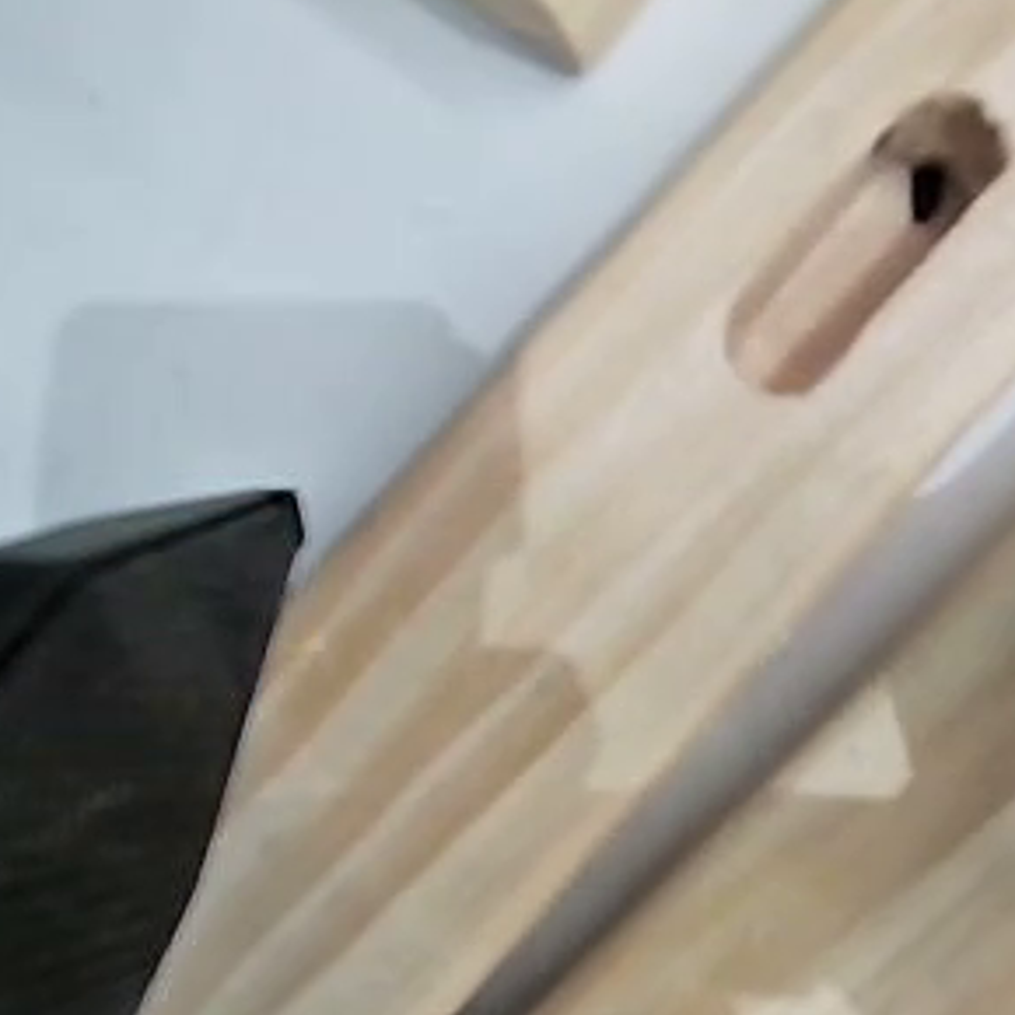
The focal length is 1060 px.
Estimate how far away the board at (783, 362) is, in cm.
10.4
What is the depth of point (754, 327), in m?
0.11
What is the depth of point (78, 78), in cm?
12.6
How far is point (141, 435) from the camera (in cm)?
12.1
